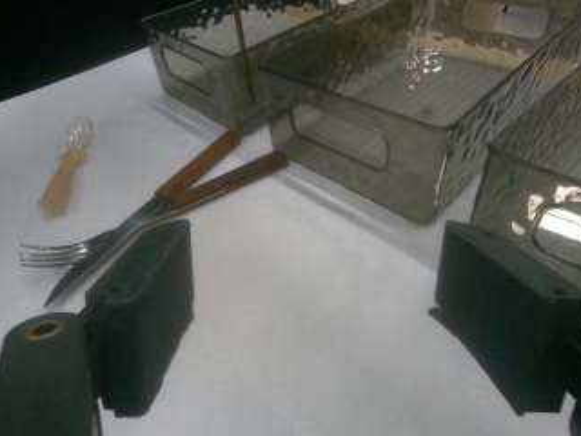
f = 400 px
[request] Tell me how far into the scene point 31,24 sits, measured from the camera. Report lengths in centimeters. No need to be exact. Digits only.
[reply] 101
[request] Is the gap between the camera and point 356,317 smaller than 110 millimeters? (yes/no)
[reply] No.
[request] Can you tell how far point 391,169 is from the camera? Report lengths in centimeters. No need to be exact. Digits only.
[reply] 25
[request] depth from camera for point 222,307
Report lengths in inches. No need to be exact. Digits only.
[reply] 9
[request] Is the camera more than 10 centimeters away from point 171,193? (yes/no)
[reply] Yes.
